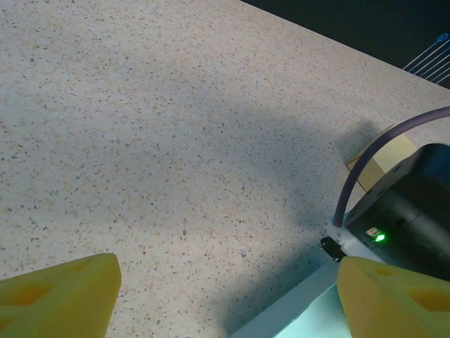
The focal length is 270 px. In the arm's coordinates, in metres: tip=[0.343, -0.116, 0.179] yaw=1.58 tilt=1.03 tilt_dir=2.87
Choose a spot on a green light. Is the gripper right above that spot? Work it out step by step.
Green light: pixel (380, 237)
Where the gripper would land: (147, 295)
Gap right in the picture ≈ 0.102 m
Gap up in the picture ≈ 0.025 m
Picture right, in the arm's axes = (cos(yaw), sin(yaw)) = (cos(1.58), sin(1.58)) = (-0.009, 1.000)
Picture up, in the arm's axes = (-sin(yaw), cos(yaw)) = (-1.000, -0.009)
Move = gap right × picture right + gap up × picture up = 0.102 × (-0.009, 1.000) + 0.025 × (-1.000, -0.009) = (-0.026, 0.102) m
Target = tip + move = (0.343, -0.116) + (-0.026, 0.102) = (0.317, -0.014) m
Distance to move = √((-0.026)² + 0.102²) = 0.105 m
Lined up (within 0.02 m)? 0.105 ≥ 0.02, so no
